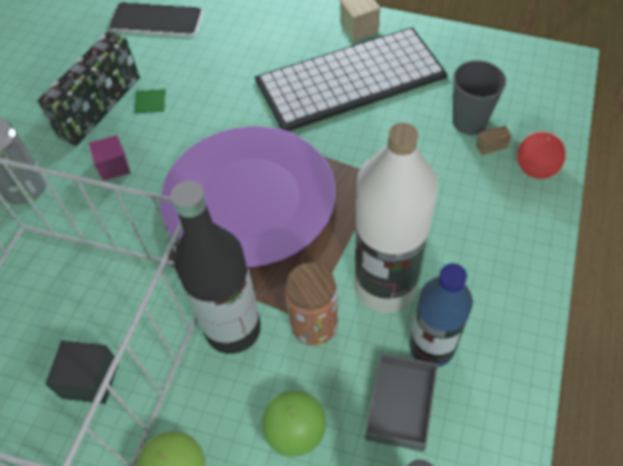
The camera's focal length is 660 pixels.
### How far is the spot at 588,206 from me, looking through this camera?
1.963 metres

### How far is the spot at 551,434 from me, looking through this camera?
0.781 metres

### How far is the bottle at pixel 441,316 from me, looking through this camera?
0.719 metres

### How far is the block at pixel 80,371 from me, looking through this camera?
0.794 metres

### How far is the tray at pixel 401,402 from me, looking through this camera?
0.809 metres

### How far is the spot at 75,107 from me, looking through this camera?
1.025 metres

